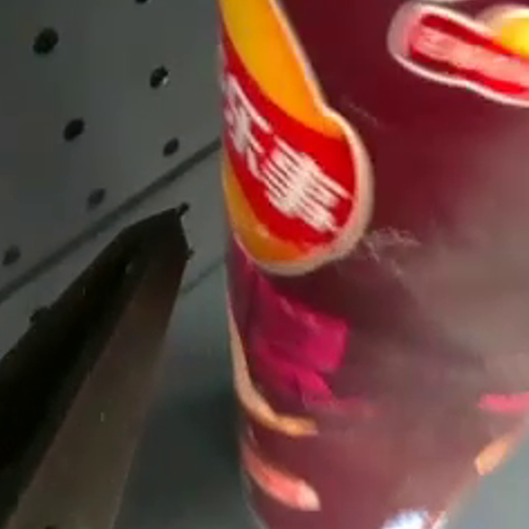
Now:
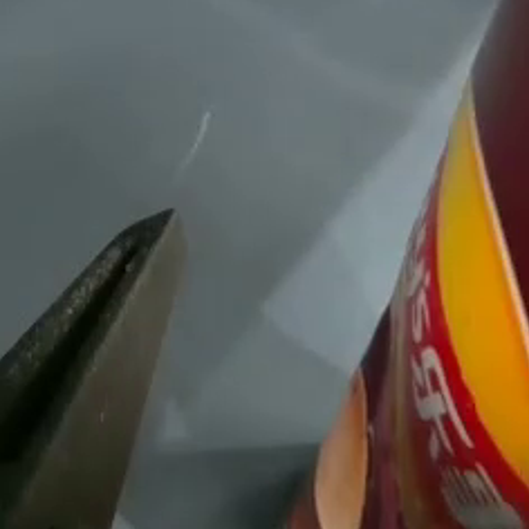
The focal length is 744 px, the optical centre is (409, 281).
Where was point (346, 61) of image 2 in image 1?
out of view
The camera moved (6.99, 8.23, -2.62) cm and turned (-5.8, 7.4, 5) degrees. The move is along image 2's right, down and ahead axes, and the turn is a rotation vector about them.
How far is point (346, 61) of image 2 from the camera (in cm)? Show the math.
Same point in image 1: out of view, so can't triangulate
Depth ≈ 27.6 cm
